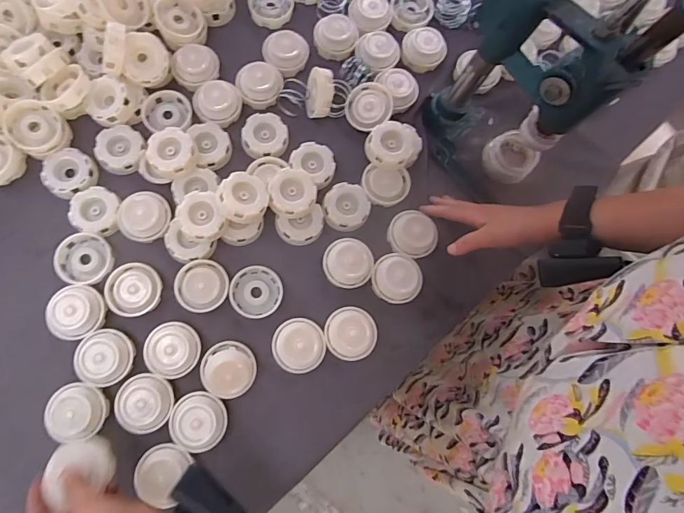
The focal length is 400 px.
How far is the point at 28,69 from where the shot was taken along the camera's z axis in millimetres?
479

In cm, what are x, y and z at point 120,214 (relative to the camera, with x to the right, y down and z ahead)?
(-29.1, -5.5, 49.1)

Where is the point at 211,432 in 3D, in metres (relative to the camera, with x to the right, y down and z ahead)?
(-0.156, 0.209, 0.456)

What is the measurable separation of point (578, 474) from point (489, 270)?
346mm

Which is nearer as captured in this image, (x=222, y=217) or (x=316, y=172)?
(x=222, y=217)

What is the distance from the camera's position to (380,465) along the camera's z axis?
4.485 ft

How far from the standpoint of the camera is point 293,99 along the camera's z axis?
57.9cm

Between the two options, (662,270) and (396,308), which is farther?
(396,308)

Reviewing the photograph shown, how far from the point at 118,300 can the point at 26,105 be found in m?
0.29

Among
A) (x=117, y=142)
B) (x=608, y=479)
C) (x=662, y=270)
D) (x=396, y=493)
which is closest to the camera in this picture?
(x=608, y=479)

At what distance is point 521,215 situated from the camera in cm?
47.4

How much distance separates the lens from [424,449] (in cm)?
66.6

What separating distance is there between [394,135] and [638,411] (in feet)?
1.38

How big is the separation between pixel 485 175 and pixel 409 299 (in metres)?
0.21

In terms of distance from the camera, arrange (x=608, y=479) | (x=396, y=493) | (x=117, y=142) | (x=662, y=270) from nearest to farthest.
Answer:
(x=608, y=479) < (x=662, y=270) < (x=117, y=142) < (x=396, y=493)

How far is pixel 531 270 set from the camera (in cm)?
74.1

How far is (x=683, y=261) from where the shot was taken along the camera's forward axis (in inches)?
10.96

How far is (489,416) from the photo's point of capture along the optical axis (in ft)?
1.74

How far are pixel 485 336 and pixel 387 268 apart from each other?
0.771ft

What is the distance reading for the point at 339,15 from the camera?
1.967 ft

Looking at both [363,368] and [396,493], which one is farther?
[396,493]

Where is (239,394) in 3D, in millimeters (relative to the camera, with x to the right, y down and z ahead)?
(-127, 170, 478)

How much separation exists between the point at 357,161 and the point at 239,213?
21.4 cm
